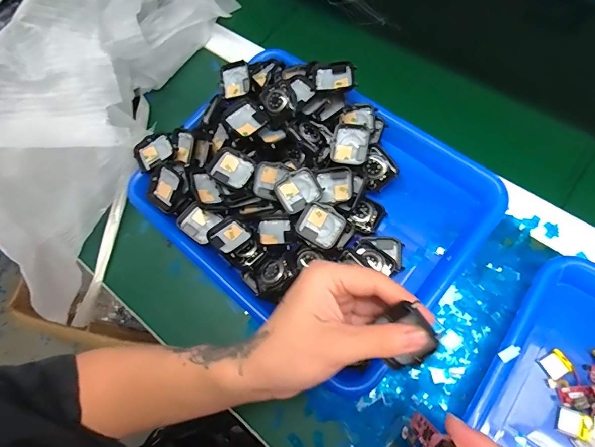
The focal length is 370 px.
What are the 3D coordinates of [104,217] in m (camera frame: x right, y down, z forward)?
(-0.210, -0.006, 0.413)

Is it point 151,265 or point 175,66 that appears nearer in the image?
point 151,265

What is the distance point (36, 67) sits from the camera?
356 millimetres

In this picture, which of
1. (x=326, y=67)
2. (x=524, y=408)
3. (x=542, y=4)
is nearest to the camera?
(x=524, y=408)

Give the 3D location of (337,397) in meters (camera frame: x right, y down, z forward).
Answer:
(0.037, 0.156, 0.327)

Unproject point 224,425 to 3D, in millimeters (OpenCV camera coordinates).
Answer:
(-87, 245, 452)

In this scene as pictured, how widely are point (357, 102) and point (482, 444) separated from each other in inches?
12.32

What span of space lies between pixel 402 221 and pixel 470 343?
12.9 cm

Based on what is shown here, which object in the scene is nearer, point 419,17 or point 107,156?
point 107,156

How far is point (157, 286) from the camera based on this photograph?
422 mm

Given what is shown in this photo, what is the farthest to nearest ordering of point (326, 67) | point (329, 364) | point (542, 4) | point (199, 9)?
point (542, 4)
point (199, 9)
point (326, 67)
point (329, 364)

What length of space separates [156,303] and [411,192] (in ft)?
1.014

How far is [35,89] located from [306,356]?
35.6 centimetres

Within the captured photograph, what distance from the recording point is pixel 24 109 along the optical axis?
367 mm

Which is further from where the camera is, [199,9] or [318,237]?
[199,9]

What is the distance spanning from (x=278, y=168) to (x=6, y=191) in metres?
0.309

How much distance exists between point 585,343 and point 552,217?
117 mm

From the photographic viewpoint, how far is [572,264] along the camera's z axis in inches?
11.81

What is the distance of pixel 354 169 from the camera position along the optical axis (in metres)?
0.365

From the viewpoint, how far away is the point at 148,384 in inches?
11.21

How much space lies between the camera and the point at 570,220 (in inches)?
13.31

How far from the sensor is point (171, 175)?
0.399 meters

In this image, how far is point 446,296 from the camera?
0.331m
